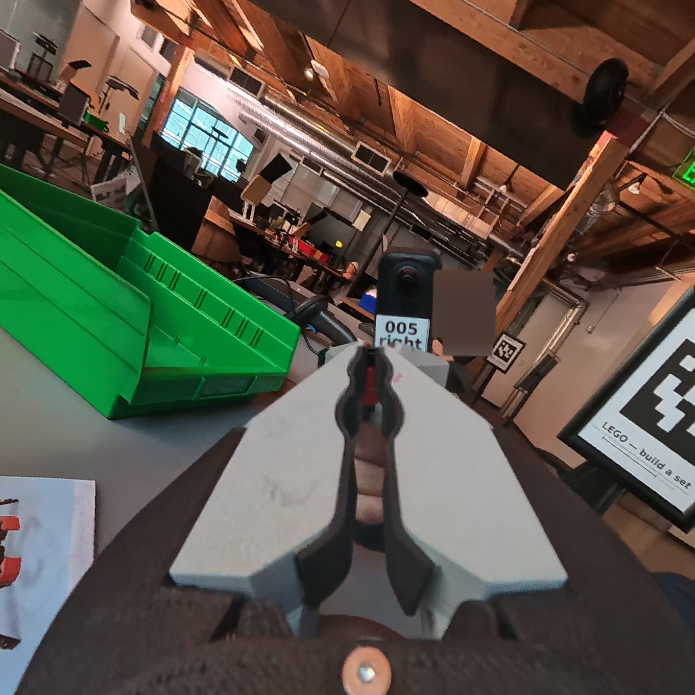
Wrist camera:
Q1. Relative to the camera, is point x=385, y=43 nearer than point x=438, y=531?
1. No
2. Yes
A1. 1

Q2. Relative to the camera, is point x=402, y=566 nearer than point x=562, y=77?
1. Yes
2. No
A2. 1

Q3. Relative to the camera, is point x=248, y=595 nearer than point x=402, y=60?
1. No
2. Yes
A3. 2

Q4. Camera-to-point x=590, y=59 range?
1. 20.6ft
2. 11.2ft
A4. 2

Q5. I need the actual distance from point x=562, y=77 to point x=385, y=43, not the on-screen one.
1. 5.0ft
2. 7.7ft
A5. 1

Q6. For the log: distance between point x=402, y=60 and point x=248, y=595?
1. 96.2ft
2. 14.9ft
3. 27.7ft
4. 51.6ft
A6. 2

